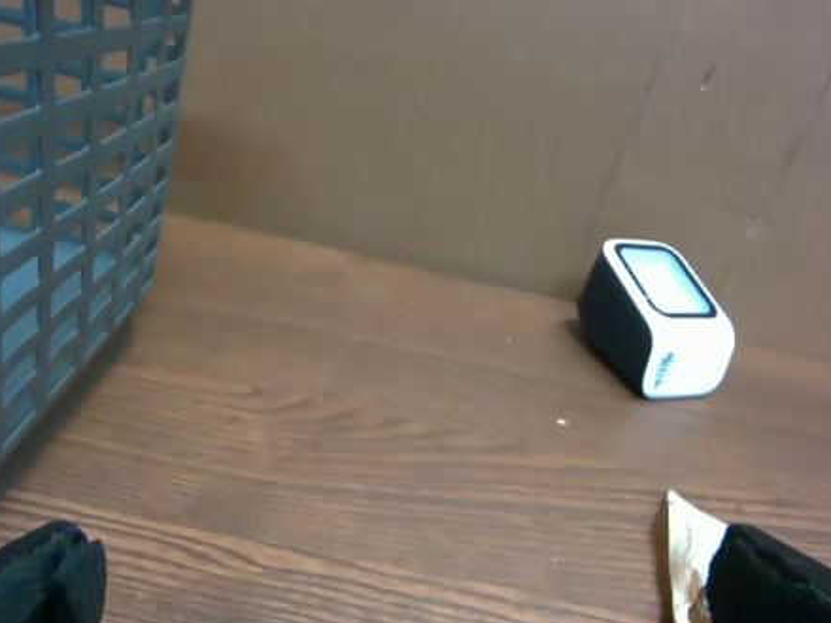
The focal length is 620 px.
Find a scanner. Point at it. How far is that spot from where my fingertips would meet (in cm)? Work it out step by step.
Where the fingertips would meet: pixel (378, 559), depth ≈ 9.5 cm
Scanner: pixel (658, 316), depth ≈ 47.3 cm
Forward = object depth − fingertip depth = 47.3 − 9.5 = 37.8 cm
Right of the fingertips ≈ 21.2 cm
Down from the fingertips ≈ -5.4 cm
Total distance = √(forward² + right² + down²) = √(37.8² + 21.2² + (-5.4)²) = 43.7 cm
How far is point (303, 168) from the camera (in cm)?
59.5
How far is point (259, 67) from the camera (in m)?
0.555
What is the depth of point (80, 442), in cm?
32.6
